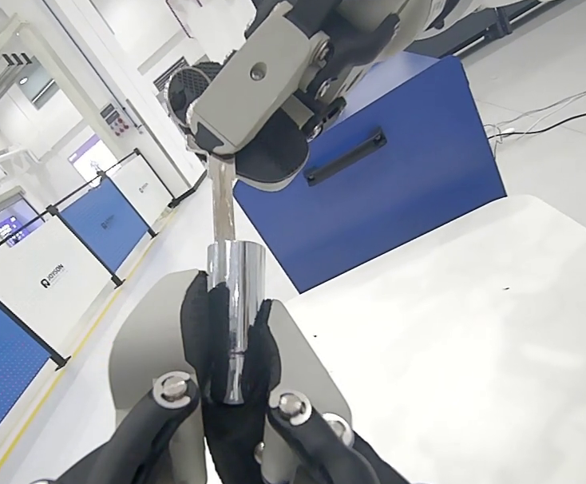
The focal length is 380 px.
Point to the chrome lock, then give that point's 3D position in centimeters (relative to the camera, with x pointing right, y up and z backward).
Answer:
(239, 280), at (-1.7, -1.2, -12.4)

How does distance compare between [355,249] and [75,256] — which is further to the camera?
[75,256]

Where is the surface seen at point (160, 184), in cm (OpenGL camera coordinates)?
(-227.2, 100.1, -659.0)

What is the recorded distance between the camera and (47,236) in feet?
12.294

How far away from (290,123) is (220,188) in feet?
0.144

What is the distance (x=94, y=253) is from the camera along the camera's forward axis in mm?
4270

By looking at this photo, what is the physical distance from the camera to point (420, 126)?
662mm

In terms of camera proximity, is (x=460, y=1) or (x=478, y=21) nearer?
(x=460, y=1)

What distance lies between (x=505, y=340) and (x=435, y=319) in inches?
3.55

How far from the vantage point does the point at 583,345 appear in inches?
14.28

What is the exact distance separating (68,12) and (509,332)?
232.60 inches

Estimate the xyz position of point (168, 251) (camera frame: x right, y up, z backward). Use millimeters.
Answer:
(-1462, -92, -4407)

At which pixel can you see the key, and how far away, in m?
(223,202), 0.141 m

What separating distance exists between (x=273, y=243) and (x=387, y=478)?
0.698 m

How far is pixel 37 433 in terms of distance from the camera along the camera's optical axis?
2239 millimetres

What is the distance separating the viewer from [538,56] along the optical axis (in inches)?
118.61

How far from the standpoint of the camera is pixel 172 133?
6.498m

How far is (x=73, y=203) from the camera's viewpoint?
435.7cm

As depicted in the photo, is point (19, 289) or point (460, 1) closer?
point (460, 1)
